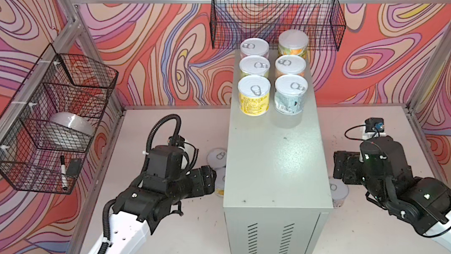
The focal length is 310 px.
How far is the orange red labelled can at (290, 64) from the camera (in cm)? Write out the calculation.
Opposite edges: (274, 64), (305, 64)
Actual size ≈ 7.6 cm
Size in pixels = 305 - 274 = 31 px
Distance = focal length × actual size / size in pixels = 310 × 7.6 / 31 = 76.0 cm
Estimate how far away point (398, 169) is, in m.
0.53
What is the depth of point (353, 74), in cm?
118.0
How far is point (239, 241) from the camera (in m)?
0.72
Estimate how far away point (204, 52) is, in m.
1.10
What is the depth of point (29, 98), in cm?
72.3
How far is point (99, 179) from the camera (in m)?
1.07
